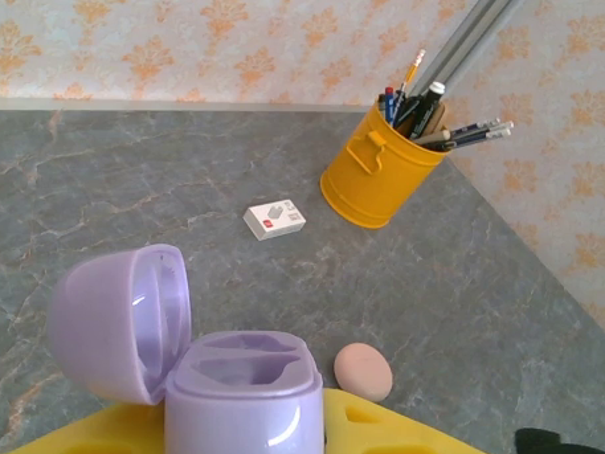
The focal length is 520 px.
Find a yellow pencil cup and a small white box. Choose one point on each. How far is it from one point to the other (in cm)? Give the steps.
Yellow pencil cup: at (377, 168), depth ≈ 51.0 cm
Small white box: at (272, 219), depth ≈ 49.2 cm
Gap in the image plane ≈ 11.6 cm
Depth gap = 51.0 − 49.2 = 1.8 cm
Distance = √(gap in the image plane² + depth gap²) = √(11.6² + 1.8²) = 11.7 cm
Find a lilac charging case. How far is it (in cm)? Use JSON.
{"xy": [240, 391], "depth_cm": 6.4}
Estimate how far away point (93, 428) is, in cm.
7.6
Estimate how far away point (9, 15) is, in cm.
44.3
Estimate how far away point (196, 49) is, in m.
0.57
